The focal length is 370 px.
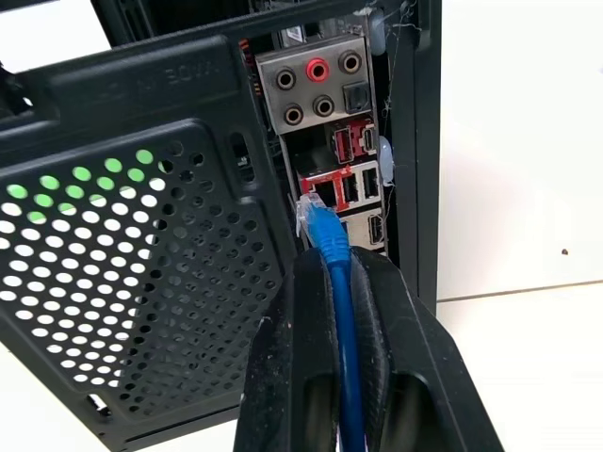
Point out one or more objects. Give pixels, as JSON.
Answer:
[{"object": "port", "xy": [324, 193]}, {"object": "blue ethernet cable", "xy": [332, 247]}]

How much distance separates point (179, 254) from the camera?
140 millimetres

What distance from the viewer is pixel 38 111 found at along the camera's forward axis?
104 mm

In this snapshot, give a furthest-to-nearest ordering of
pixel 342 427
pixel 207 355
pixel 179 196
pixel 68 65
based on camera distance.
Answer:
pixel 207 355, pixel 179 196, pixel 68 65, pixel 342 427

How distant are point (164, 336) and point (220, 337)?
2.4cm

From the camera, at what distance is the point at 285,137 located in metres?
0.135

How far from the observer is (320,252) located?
3.44 inches

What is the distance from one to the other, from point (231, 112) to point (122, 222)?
0.176ft

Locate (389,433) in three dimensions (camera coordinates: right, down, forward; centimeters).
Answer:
(1.6, 3.5, 6.2)

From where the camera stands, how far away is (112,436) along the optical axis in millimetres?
182

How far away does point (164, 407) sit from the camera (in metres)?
0.180

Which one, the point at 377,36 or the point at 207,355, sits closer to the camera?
the point at 377,36

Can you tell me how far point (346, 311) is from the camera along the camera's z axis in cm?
7.7

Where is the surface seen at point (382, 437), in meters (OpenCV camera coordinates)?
(0.014, 0.036, 0.062)

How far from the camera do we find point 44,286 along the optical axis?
0.436ft

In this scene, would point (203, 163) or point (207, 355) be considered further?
point (207, 355)

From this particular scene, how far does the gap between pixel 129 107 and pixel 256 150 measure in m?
0.041

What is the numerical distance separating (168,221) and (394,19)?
0.100 meters
